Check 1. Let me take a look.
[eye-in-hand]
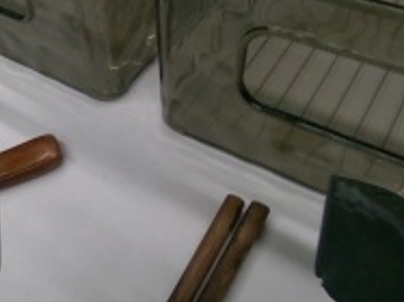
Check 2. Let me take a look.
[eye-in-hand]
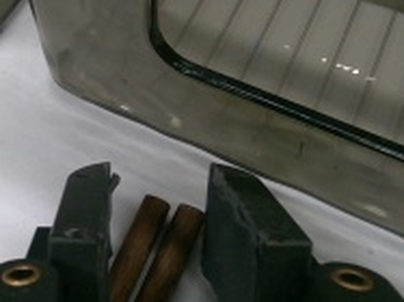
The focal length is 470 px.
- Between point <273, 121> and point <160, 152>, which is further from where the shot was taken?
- Point <160, 152> is deeper.
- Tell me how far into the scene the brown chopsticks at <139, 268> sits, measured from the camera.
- 104 mm, roughly.
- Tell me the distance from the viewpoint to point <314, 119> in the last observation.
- 94 mm, roughly.
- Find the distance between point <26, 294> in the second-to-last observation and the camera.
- Close to 145 mm.
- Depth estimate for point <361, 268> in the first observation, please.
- I'd estimate 88 mm.
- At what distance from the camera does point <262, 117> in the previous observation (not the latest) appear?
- Its depth is about 160 mm.
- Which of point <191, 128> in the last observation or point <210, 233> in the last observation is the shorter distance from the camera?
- Point <210, 233> in the last observation, by the look of it.
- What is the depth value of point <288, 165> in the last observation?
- Somewhere near 112 mm.
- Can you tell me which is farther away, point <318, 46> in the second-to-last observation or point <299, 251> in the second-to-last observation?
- Point <299, 251> in the second-to-last observation is the farther one.
